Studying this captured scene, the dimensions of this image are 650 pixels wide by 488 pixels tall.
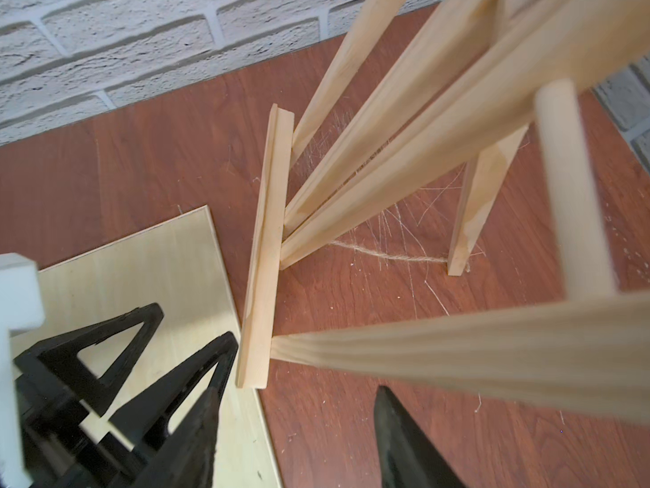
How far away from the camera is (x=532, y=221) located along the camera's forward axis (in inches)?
13.59

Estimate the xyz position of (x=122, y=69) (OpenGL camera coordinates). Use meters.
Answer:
(-0.256, 0.206, -0.352)

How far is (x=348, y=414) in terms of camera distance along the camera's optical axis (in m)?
0.291

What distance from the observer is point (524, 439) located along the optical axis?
0.956ft

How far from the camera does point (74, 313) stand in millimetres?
306

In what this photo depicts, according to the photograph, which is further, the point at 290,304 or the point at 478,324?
the point at 290,304

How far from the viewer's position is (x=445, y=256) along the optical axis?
1.086 feet

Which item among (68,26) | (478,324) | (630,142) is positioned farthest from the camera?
(630,142)

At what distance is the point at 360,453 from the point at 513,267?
0.230 m

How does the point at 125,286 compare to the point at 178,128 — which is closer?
the point at 125,286

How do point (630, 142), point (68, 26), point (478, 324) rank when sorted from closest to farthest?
point (478, 324)
point (68, 26)
point (630, 142)

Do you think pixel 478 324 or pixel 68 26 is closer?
pixel 478 324

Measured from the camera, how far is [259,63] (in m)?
0.402

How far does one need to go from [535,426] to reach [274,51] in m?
0.491

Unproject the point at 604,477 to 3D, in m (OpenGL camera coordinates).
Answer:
(0.238, -0.186, -0.287)

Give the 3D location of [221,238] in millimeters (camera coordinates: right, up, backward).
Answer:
(-121, 6, -335)

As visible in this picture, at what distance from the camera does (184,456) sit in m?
0.067

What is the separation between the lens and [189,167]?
359mm

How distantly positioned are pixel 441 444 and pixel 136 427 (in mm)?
257

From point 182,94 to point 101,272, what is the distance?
0.782ft

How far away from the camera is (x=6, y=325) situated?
114 mm

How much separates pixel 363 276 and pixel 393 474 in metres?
0.242

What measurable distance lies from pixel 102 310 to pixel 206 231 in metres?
0.135
